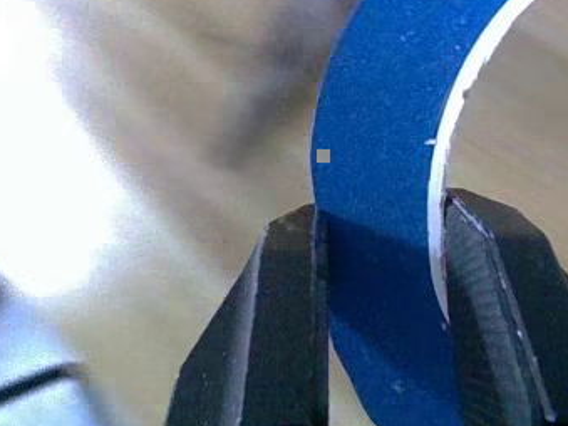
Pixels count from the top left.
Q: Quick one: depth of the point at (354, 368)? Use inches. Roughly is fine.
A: about 4 inches
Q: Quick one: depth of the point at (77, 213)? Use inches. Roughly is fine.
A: about 9 inches
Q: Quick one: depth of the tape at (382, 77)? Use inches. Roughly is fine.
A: about 4 inches
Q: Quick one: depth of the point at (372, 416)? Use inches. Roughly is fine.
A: about 4 inches
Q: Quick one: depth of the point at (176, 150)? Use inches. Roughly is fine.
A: about 8 inches
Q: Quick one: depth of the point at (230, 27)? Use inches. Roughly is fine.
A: about 8 inches
